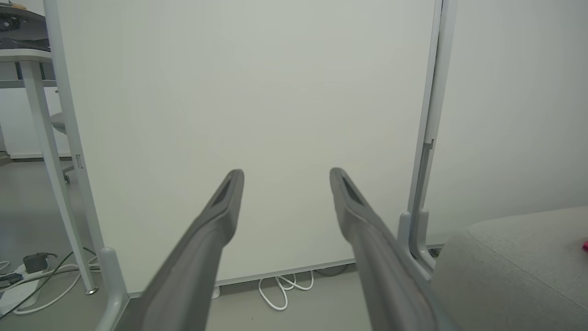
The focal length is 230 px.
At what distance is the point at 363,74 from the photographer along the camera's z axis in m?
0.641

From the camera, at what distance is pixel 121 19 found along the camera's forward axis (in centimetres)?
48.8

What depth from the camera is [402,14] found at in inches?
24.38

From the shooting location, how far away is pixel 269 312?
684mm

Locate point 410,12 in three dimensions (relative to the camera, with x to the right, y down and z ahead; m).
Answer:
(0.333, -0.415, 0.623)

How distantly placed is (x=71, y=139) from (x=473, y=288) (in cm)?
98.6

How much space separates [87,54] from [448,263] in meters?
0.993

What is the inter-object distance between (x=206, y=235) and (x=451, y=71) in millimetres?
870

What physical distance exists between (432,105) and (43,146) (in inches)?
47.07

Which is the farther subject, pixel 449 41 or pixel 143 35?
pixel 449 41

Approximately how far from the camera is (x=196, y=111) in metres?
0.571

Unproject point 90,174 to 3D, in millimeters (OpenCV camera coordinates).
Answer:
(-519, 42, 552)

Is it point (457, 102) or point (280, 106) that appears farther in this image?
point (457, 102)

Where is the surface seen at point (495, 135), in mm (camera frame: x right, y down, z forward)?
(732, -82, 790)

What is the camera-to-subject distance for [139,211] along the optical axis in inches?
23.67

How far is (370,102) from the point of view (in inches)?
26.30

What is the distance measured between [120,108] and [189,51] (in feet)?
0.717

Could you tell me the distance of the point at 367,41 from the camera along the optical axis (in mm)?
619

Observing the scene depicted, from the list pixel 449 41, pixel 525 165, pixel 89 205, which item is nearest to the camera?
pixel 89 205

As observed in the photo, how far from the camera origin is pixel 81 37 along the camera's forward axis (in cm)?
47.9

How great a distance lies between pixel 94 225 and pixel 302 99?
662 millimetres

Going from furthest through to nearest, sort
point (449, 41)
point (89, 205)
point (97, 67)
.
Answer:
1. point (449, 41)
2. point (89, 205)
3. point (97, 67)

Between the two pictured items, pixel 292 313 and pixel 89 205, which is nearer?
pixel 89 205
